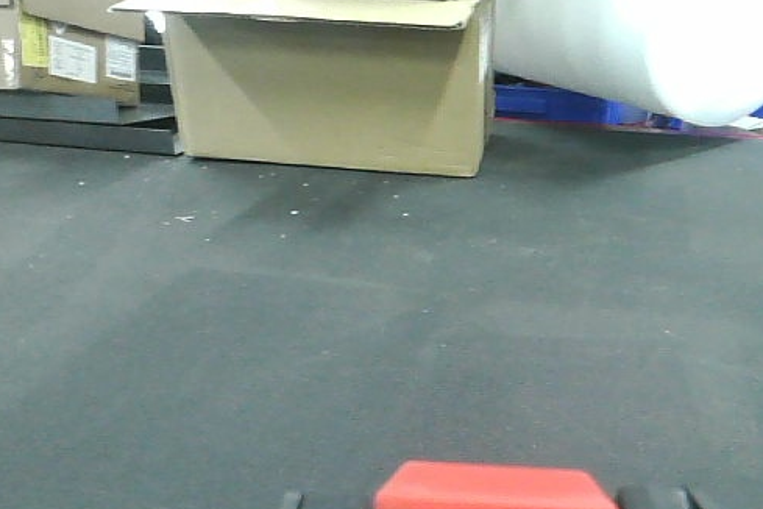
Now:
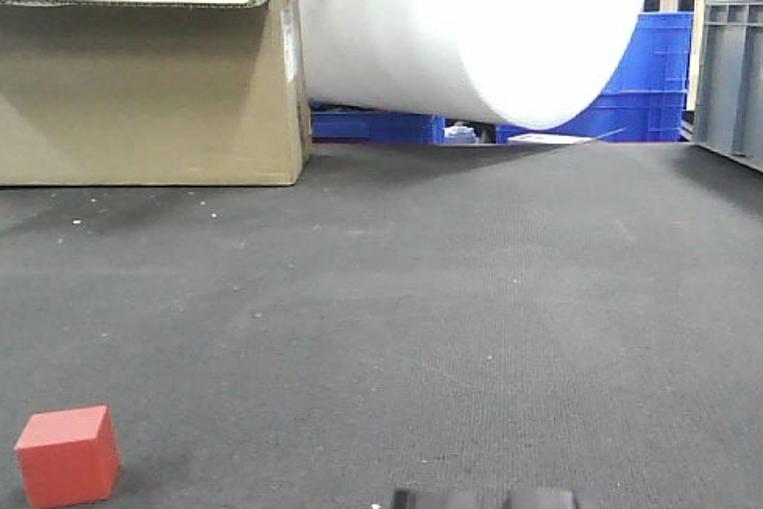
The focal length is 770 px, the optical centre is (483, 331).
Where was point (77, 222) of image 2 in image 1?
[294, 213]
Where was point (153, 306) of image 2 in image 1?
[360, 325]
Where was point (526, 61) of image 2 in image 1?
[711, 63]
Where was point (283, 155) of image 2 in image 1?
[467, 149]
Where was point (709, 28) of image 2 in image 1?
out of view
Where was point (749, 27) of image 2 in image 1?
out of view
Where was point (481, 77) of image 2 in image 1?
[663, 81]
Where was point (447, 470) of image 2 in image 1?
out of view
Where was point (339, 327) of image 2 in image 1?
[509, 368]
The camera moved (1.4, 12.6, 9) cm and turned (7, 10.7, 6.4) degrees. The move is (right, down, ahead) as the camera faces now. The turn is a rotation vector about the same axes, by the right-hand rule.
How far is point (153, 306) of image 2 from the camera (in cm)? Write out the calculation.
In image 1: (360, 325)
Lens distortion: small
With the camera's turn undone = (360, 325) rotated by (-7, -10.7, -6.4) degrees = (210, 445)
Disparity in y = 445 − 306 = 139 px
Pixels from centre = 445 − 331 = 114 px
Depth = (focal length × move down − pixels from centre × move ahead) / disparity = (770 × 12.6 − 114 × 9) / 139 = (9702 − 1026) / 139 = 8676 / 139 = 62.4 cm
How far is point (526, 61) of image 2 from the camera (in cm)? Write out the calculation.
In image 1: (711, 63)
Lens distortion: small
With the camera's turn undone = (711, 63) rotated by (-7, -10.7, -6.4) degrees = (532, 157)
Disparity in y = 157 − 61 = 96 px
Pixels from centre = 157 − 331 = -174 px
Depth = (focal length × move down − pixels from centre × move ahead) / disparity = (770 × 12.6 − (-174) × 9) / 96 = (9702 − (-1566)) / 96 = 11268 / 96 = 117.4 cm
